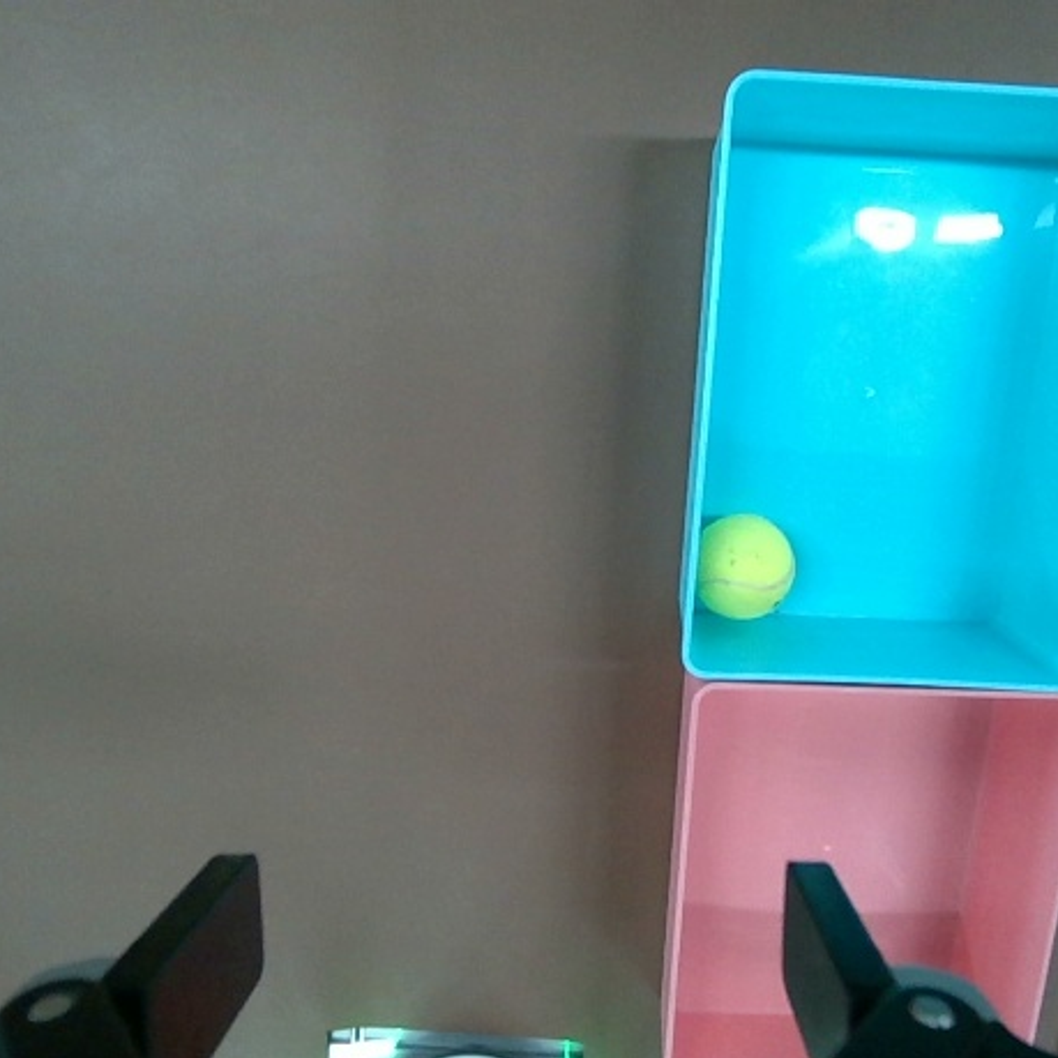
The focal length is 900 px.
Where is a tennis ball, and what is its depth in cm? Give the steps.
Pixel: (745, 565)
Opposite edges: (745, 515), (745, 618)
Apparent span = 618 − 515 = 103 px
True span ≈ 6.4 cm
Distance = focal length × true span / apparent span = 900 × 6.4 / 103 = 55.9 cm
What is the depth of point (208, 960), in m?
0.13
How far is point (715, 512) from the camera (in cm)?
59.3
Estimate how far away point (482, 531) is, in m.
0.59
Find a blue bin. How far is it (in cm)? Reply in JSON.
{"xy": [939, 259], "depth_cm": 55.9}
